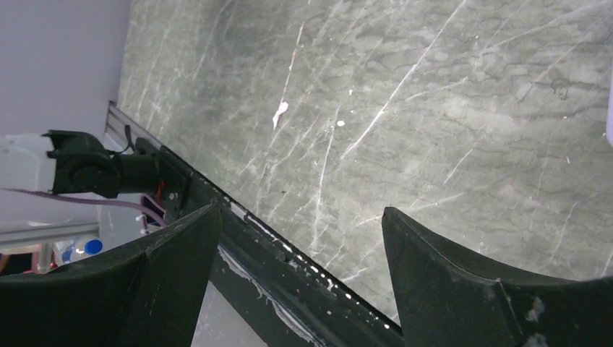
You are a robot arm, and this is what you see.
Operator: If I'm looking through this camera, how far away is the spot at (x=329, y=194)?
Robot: about 29.5 cm
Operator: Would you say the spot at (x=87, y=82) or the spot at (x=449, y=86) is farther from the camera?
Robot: the spot at (x=87, y=82)
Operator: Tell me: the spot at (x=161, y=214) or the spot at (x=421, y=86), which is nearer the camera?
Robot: the spot at (x=421, y=86)
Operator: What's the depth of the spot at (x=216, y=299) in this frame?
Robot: about 41.1 cm
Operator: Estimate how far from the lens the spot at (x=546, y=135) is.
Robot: about 18.8 cm
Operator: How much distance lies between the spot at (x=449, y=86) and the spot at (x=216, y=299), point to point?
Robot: about 37.2 cm
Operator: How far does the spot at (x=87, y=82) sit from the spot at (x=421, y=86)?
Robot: about 69.4 cm
